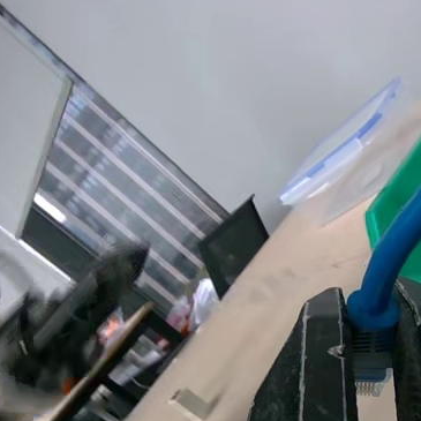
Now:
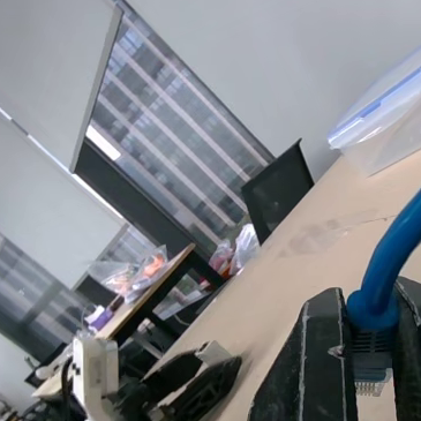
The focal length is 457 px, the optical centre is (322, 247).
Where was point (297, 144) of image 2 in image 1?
[250, 200]
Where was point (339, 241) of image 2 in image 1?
[296, 287]
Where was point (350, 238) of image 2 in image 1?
[305, 284]
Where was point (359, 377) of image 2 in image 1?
on the gripper
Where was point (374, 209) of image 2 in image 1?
[325, 256]
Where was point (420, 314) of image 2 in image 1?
on the gripper
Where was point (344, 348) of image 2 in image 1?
on the gripper
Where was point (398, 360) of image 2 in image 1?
on the gripper
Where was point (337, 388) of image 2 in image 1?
on the gripper
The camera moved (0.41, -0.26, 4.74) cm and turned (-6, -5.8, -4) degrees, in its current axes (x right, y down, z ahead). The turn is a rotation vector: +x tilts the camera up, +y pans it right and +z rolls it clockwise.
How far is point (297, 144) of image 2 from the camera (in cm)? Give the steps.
Match in image 1: (250, 200)
Lens distortion: small
With the camera's turn undone = (250, 200) rotated by (6, 5.8, 4) degrees = (301, 148)
Parallax in x = 301 - 297 = 4 px, too small to triangulate
Depth: about 87.6 cm
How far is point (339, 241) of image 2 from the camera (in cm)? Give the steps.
Match in image 1: (296, 287)
Lens distortion: small
With the camera's turn undone = (296, 287) rotated by (6, 5.8, 4) degrees = (341, 239)
Parallax in x = 341 - 339 = 2 px, too small to triangulate
Depth: about 42.8 cm
